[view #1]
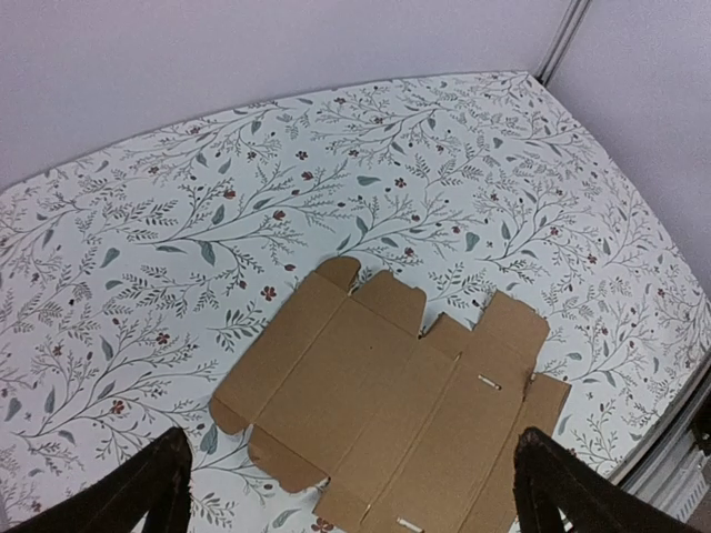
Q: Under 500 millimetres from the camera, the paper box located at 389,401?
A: Yep
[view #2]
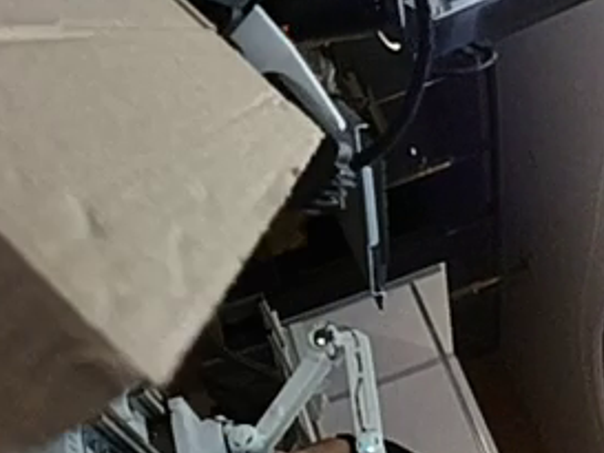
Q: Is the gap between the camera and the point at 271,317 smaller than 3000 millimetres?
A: Nope
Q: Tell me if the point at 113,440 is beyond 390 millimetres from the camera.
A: Yep
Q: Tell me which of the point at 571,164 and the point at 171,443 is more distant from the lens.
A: point at 571,164
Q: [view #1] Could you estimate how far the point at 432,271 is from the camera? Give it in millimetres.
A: 449
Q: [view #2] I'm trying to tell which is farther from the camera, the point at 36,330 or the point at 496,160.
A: point at 496,160
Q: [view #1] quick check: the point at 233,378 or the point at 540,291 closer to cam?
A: point at 233,378
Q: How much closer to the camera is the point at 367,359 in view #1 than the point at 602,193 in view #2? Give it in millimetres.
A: 3304
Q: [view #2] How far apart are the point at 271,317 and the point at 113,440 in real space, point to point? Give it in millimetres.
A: 2780
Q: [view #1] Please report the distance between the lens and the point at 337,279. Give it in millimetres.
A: 423
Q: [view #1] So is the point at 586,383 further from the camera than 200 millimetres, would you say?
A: Yep
